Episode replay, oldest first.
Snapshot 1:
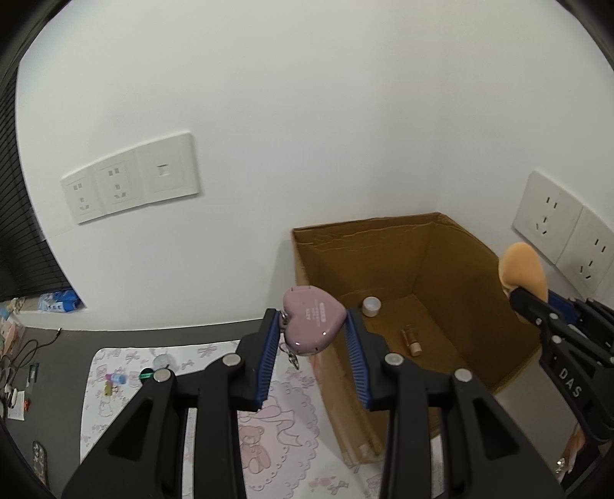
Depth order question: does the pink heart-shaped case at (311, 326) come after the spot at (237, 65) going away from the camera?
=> no
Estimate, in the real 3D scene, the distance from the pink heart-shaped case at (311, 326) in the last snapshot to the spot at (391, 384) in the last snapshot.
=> Approximately 2.0 inches.
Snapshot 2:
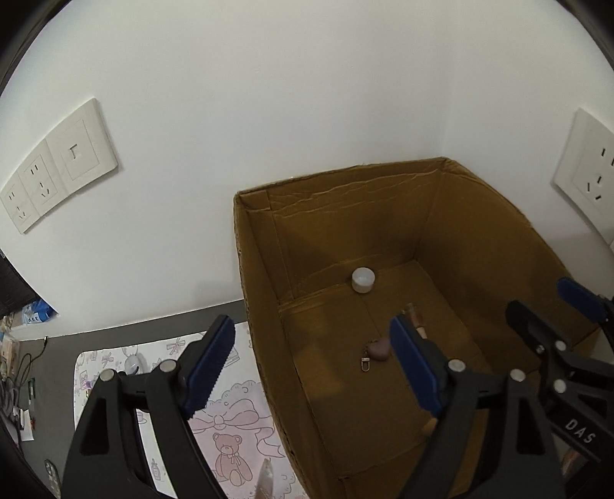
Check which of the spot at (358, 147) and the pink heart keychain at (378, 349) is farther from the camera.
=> I'd go with the pink heart keychain at (378, 349).
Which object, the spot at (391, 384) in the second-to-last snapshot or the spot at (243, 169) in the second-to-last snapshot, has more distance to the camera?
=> The farther one is the spot at (243, 169) in the second-to-last snapshot.
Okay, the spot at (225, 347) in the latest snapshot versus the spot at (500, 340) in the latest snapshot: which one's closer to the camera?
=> The spot at (225, 347) in the latest snapshot, I think.
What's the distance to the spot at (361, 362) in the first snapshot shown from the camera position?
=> Somewhere near 3.1 inches.
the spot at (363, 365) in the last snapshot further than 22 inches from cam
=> no
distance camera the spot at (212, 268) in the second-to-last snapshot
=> Around 14.8 inches.
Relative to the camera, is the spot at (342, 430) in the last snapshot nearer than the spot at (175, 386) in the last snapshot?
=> no
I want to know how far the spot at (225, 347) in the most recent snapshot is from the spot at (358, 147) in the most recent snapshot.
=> The distance is about 9.7 inches.
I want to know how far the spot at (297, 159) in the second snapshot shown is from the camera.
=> I'd say 9.6 inches.
